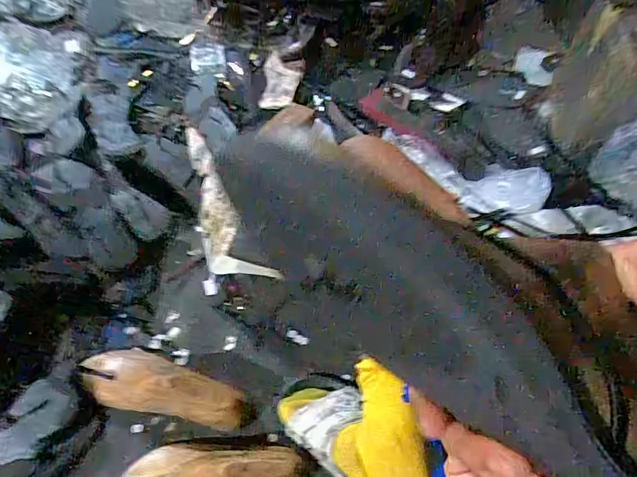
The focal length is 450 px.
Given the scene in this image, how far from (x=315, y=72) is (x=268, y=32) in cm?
18.0

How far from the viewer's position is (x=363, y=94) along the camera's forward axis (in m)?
1.05

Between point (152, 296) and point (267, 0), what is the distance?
2.391 ft

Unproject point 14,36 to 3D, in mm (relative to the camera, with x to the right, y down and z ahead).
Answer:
(-722, -473, 1070)

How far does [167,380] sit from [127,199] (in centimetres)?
34.5

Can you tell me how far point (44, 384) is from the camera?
551 mm

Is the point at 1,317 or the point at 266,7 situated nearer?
the point at 1,317

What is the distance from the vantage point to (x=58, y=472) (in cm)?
53.3

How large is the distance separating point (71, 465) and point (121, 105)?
681 millimetres

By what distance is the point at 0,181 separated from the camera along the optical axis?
0.66 meters

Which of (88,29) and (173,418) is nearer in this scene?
(173,418)

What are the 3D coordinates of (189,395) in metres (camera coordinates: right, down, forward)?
(-0.166, 0.201, 0.545)

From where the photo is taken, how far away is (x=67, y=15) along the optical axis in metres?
1.13

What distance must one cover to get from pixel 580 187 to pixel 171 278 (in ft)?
2.33

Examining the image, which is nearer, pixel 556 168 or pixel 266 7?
pixel 556 168

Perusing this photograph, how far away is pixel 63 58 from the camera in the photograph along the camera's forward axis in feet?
3.50

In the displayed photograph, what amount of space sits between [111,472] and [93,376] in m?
0.13

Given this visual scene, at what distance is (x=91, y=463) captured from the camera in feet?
1.80

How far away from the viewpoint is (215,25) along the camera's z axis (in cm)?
114.4

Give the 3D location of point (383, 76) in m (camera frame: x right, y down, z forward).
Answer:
(0.130, -0.333, 0.995)

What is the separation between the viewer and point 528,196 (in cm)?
77.6

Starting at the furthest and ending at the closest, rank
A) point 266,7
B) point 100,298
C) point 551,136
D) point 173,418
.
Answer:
point 266,7 → point 551,136 → point 100,298 → point 173,418

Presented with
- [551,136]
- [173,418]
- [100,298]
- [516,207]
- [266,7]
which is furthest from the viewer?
[266,7]
